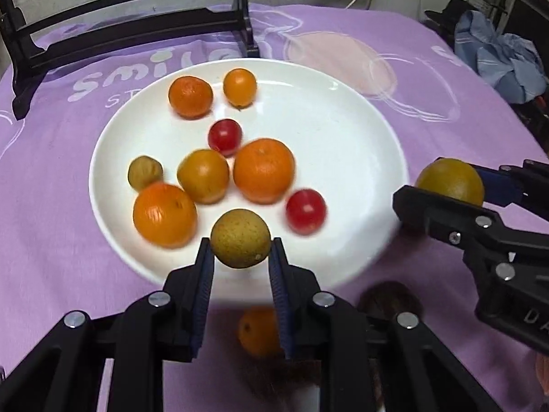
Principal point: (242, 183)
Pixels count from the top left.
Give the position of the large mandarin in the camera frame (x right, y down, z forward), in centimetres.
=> 1.6, -0.6, 18.6
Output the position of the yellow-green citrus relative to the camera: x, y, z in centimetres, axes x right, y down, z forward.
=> 9.6, 0.1, 10.0
